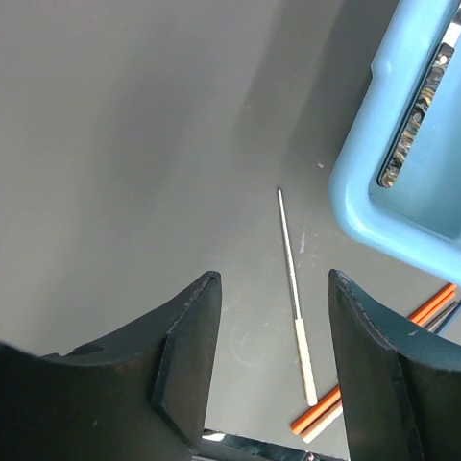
How far from the tips of my gripper is the beige handle near (301, 335)?
Answer:
The gap is 169 mm.
